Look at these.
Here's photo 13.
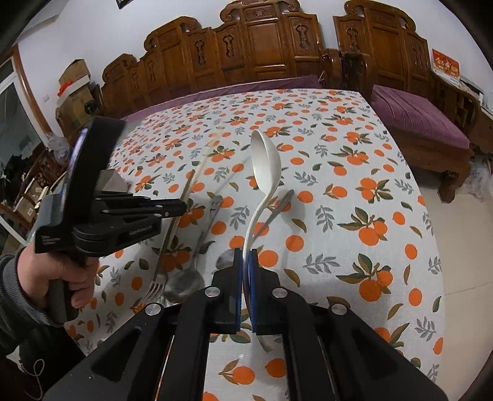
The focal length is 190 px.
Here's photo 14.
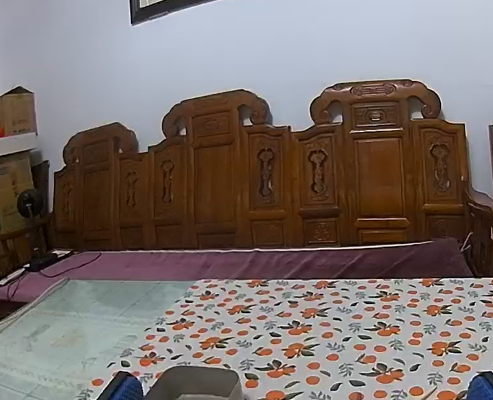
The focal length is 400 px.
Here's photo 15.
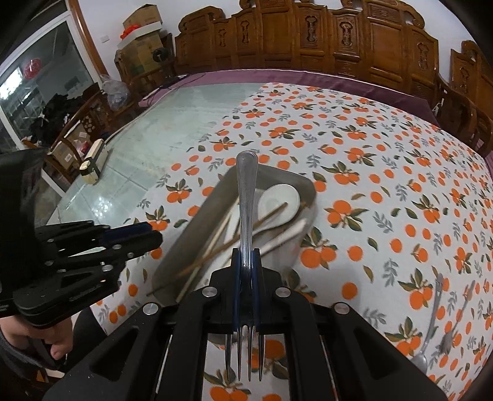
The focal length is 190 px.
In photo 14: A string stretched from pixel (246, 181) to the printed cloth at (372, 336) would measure 112.6 centimeters.
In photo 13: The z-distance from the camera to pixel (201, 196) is 28.8 centimeters.
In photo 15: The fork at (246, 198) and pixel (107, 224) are 36.6 centimeters apart.
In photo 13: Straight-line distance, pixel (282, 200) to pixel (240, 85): 108.5 centimeters.
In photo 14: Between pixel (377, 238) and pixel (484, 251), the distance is 53.0 centimeters.
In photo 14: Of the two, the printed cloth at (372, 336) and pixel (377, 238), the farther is pixel (377, 238).
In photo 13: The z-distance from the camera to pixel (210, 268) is 21.0 centimeters.
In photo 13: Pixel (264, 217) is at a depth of 23.9 centimeters.
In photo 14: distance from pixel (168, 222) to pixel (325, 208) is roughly 73.3 centimeters
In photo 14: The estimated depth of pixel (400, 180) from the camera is 146.3 centimeters.
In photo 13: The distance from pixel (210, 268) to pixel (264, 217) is 9.3 centimeters.
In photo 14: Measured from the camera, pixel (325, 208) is 156.6 centimeters away.
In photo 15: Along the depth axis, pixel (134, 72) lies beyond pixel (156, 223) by 93.6 centimeters.
